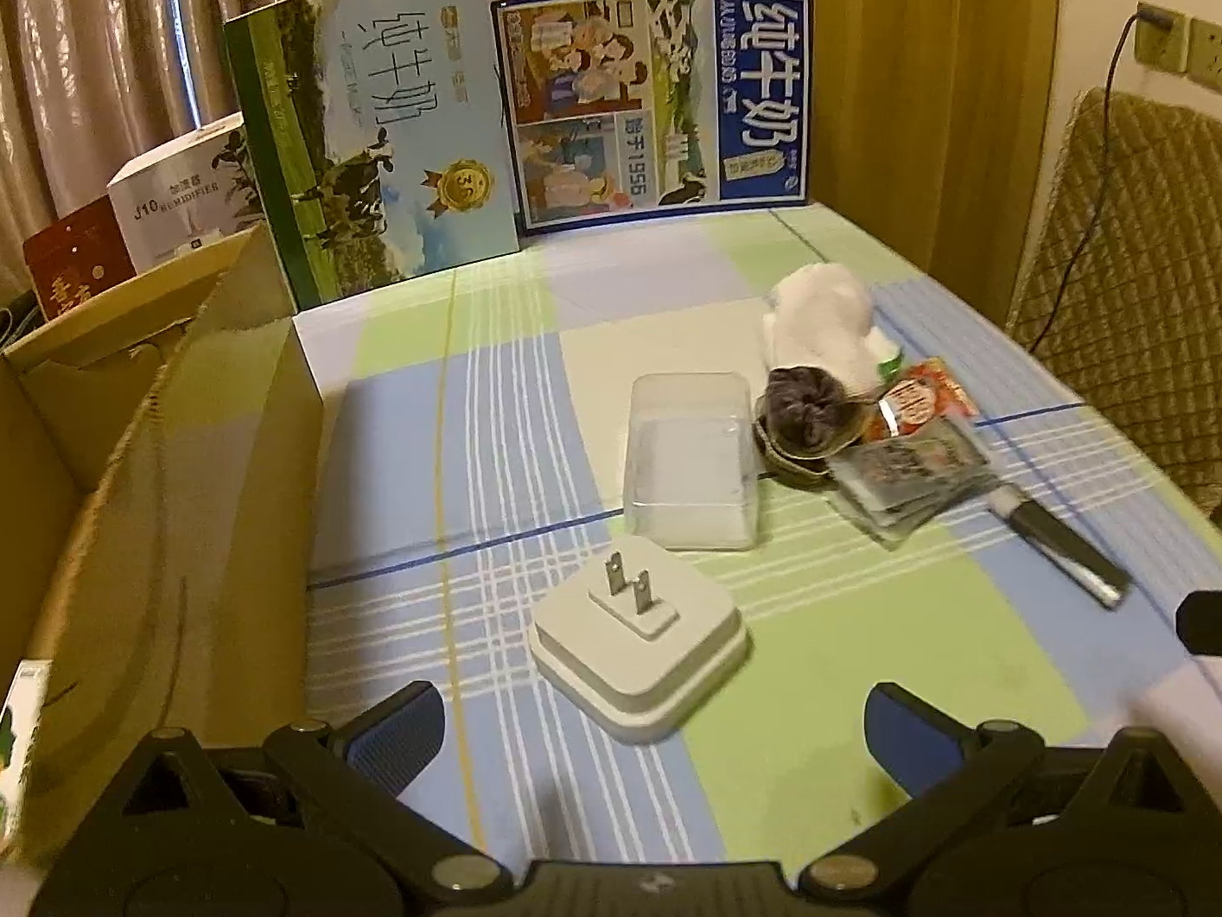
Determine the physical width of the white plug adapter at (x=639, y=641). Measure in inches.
The white plug adapter at (x=639, y=641): about 2.6 in.
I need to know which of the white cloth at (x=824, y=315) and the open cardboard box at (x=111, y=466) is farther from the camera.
It's the white cloth.
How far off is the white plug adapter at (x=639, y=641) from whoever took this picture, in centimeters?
Its depth is about 21.1 cm.
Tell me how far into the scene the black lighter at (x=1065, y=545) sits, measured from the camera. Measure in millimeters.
Somewhere near 252 mm.
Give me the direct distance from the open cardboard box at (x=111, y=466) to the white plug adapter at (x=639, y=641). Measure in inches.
That's roughly 6.7 in.
